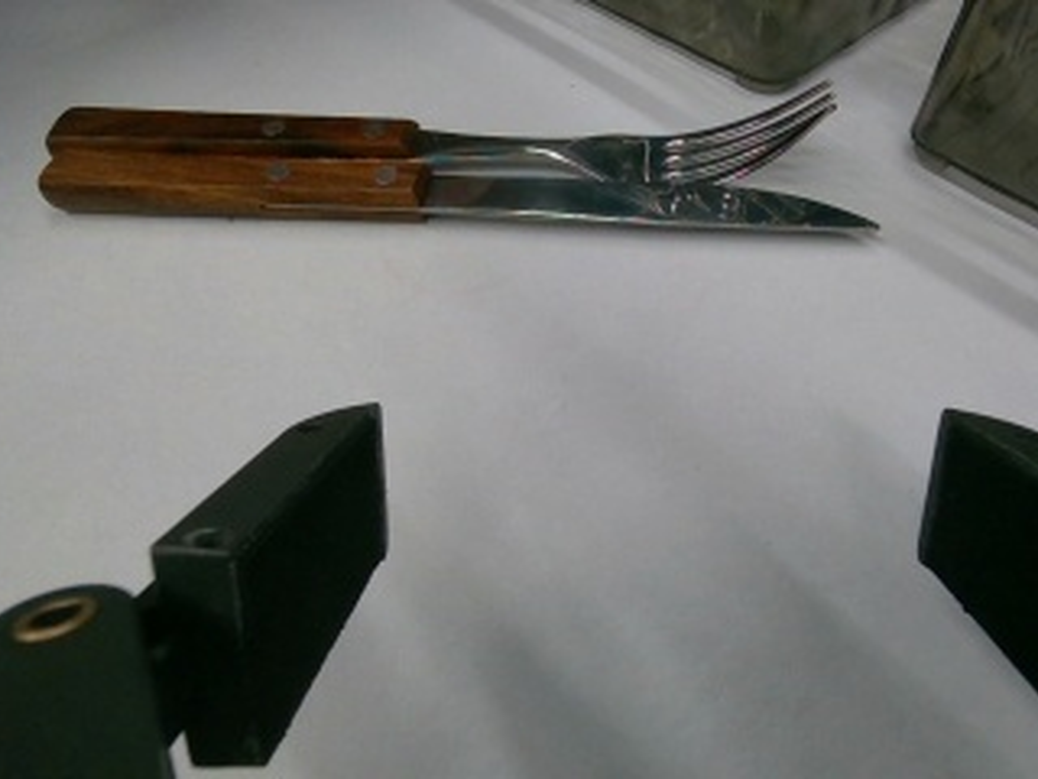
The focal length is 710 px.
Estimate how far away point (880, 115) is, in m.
0.192
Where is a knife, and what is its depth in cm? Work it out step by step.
Pixel: (95, 183)
Endpoints: (40, 180), (818, 201)
Span in pixels = sqrt((818 - 40)**2 + (201 - 180)**2) = 778 px
Physical span ~ 19.0 cm
Distance from the camera = focal length * physical span / span in pixels = 710 * 19.0 / 778 = 17.3 cm
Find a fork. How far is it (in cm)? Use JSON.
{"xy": [712, 154], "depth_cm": 17.9}
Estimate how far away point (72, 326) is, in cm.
15.8
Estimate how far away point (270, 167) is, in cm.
17.2
